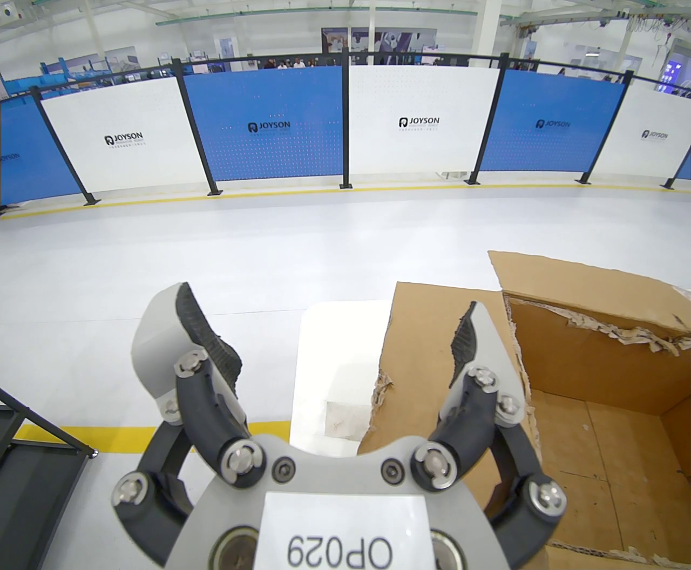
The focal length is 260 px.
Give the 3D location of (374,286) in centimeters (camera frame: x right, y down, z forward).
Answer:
(23.0, -2.9, 153.4)

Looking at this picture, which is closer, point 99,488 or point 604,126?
point 99,488

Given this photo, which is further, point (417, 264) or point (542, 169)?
point (542, 169)

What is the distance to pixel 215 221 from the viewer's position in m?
2.204

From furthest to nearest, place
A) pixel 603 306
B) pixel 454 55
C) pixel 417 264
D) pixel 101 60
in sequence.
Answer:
pixel 101 60 > pixel 454 55 > pixel 417 264 > pixel 603 306

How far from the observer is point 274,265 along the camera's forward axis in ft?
5.588

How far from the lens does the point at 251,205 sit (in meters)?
2.458

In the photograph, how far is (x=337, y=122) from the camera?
8.014ft

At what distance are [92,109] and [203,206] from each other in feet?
4.422

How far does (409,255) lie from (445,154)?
1641 mm

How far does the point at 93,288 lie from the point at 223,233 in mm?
921

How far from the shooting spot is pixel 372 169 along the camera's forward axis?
8.993 feet

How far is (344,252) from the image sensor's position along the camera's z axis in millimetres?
1812

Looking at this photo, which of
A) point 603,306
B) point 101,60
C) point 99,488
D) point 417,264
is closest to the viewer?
point 603,306

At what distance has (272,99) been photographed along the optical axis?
2280mm

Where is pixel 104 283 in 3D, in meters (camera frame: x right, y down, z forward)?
(-1.505, -0.054, 1.608)

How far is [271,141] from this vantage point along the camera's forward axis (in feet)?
8.208

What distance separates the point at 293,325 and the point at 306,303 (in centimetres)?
16.8

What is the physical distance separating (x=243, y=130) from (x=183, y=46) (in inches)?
162.76

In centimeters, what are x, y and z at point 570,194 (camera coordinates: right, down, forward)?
(258.5, -107.2, 268.2)

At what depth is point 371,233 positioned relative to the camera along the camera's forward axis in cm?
201.0

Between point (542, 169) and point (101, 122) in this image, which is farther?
point (542, 169)

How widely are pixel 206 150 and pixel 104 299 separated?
1.769m
